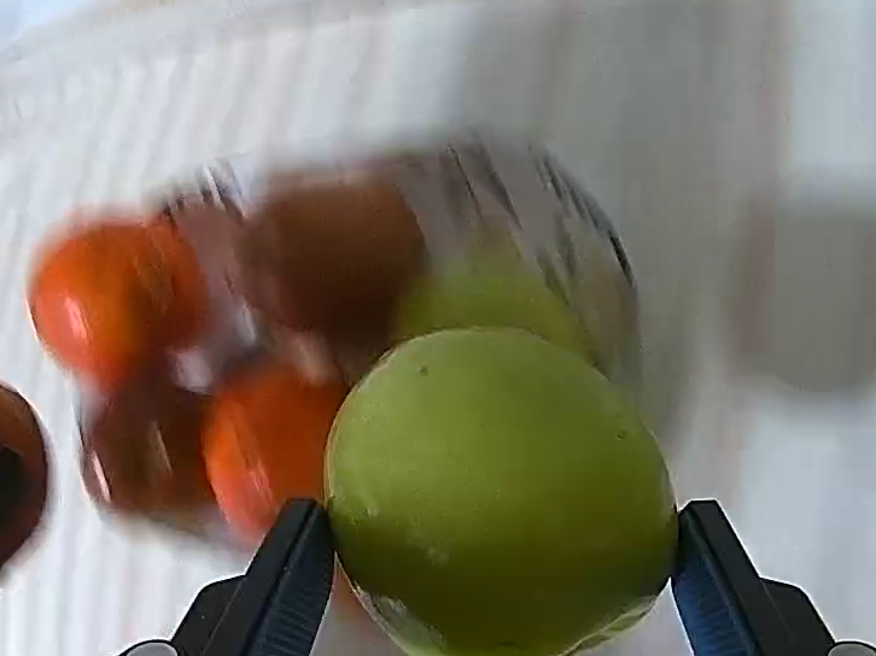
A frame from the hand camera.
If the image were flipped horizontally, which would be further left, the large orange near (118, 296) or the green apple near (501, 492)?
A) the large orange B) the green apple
B)

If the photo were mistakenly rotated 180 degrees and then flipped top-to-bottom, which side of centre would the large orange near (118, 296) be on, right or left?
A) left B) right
B)

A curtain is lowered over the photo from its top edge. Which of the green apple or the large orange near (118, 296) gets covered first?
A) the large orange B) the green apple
A)

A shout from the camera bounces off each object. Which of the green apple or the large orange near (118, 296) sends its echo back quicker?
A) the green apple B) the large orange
A)

